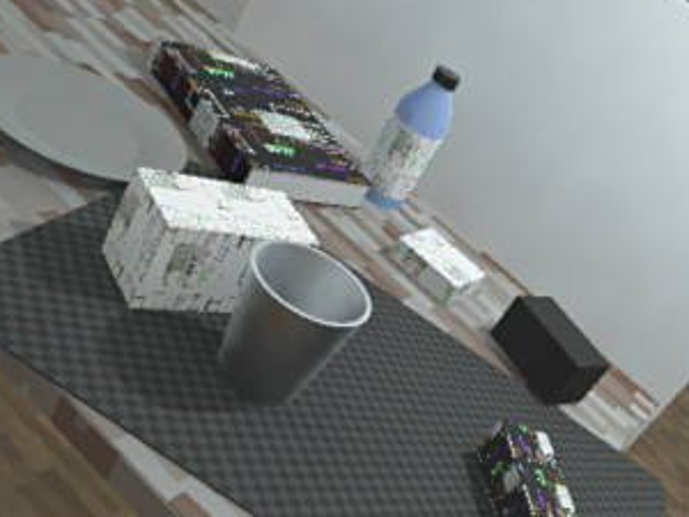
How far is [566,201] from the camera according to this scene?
1143 mm

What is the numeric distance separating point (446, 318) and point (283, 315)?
32.3 centimetres

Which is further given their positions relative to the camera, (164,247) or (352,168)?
(352,168)

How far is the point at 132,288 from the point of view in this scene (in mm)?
640

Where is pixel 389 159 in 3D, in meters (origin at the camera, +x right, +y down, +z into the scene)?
(0.050, -0.108, 0.970)

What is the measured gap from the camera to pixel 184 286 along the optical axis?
2.137 feet

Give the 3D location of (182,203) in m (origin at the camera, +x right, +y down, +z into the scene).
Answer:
(-0.112, -0.038, 0.637)

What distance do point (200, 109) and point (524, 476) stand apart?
1.623ft

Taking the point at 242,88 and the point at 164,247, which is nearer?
the point at 164,247

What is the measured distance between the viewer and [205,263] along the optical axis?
645 millimetres

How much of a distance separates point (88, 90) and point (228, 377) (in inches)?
14.27

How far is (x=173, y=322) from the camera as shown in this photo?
0.651m

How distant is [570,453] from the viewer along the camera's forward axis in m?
0.764

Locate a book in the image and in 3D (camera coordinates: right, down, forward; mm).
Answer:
(256, 125), at (-88, -134, 917)

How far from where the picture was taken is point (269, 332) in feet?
1.912

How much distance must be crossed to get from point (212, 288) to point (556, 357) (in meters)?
0.337

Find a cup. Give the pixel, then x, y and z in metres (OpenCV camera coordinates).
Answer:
(283, 336), at (-0.040, 0.052, 0.581)

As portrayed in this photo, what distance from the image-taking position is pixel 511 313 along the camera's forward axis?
33.58 inches
